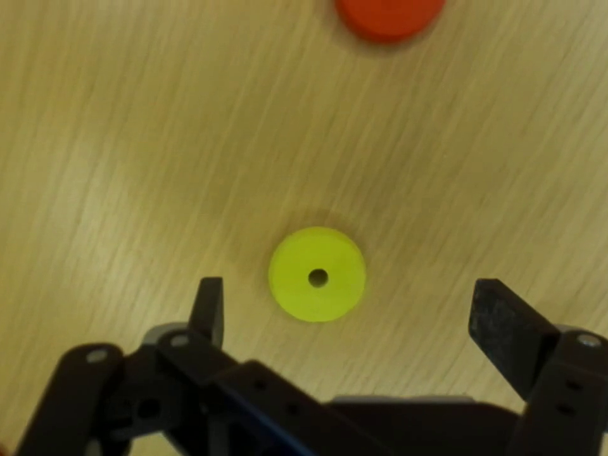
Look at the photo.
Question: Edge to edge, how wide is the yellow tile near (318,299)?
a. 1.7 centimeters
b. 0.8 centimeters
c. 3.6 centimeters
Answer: c

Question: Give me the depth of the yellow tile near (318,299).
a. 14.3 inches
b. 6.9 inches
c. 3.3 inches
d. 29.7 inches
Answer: b

